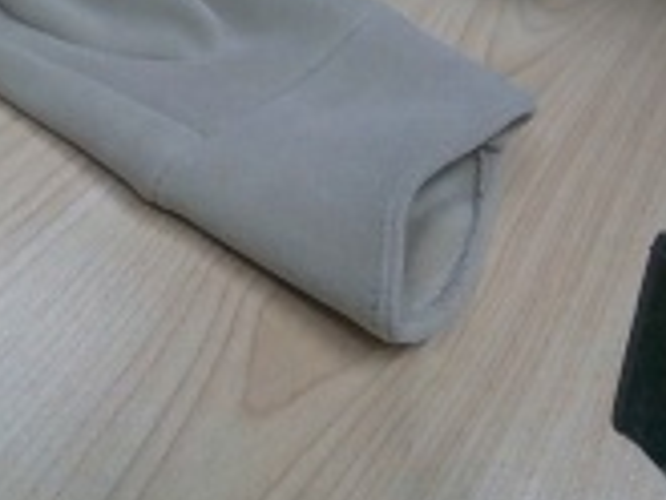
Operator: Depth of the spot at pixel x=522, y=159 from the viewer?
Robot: 220 mm.
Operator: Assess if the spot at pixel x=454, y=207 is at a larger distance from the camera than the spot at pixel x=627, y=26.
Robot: Nope.
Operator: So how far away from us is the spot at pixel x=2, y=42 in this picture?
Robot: 200 mm.
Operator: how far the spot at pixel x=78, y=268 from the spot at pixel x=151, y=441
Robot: 40 mm.
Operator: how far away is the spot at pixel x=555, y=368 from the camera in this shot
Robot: 176 mm.
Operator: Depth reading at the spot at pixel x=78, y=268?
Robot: 162 mm.
